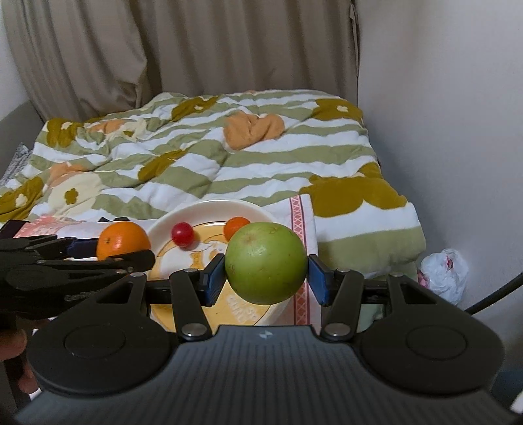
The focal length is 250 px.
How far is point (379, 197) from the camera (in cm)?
43.8
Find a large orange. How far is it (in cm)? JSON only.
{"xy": [123, 244], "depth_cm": 18.6}
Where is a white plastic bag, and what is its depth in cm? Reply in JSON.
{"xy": [445, 275], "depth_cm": 47.5}
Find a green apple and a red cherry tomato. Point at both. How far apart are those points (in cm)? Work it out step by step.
Green apple: pixel (265, 262), depth ≈ 11.3 cm
Red cherry tomato: pixel (182, 234), depth ≈ 29.2 cm
Gap in the image plane ≈ 10.4 cm
Depth gap = 29.2 - 11.3 = 17.9 cm
Distance = √(gap in the image plane² + depth gap²) = √(10.4² + 17.9²) = 20.7 cm
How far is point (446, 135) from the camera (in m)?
0.501
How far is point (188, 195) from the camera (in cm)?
64.0
